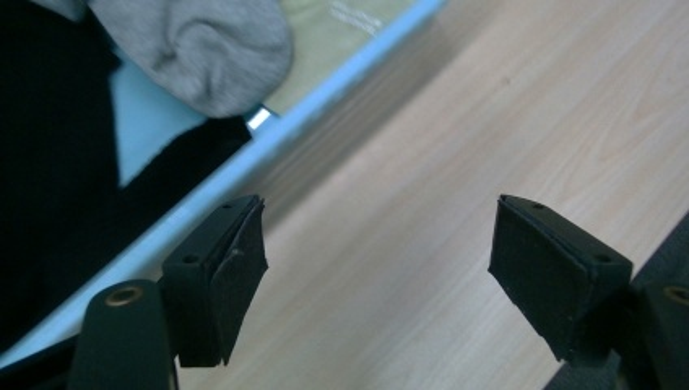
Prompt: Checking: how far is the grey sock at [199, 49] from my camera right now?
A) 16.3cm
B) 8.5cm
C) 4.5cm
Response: A

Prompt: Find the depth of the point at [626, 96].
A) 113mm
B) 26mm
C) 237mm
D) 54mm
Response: C

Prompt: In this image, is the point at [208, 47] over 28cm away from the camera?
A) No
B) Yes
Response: A

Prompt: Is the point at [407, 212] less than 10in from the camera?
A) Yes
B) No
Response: A

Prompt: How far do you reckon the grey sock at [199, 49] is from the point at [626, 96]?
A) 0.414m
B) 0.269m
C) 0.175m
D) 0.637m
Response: B

